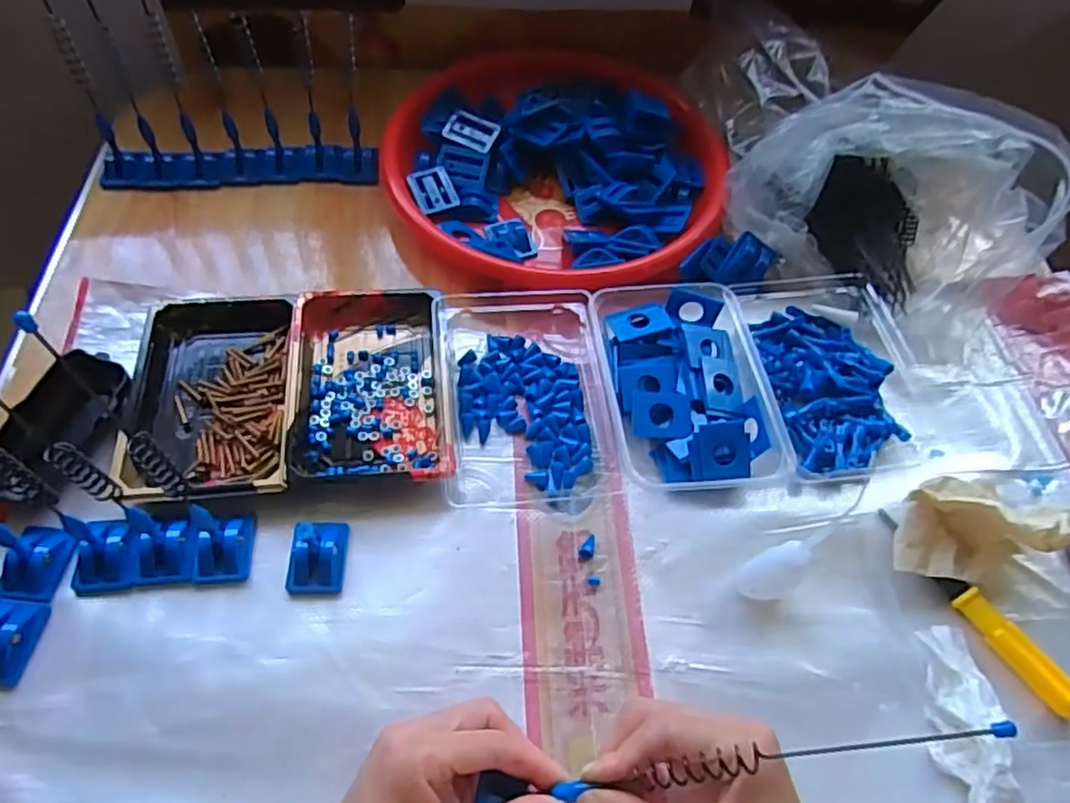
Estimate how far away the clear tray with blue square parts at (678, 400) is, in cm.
48.6
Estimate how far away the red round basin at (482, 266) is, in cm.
59.5
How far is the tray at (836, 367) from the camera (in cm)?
50.4
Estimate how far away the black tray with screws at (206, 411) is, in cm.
47.4
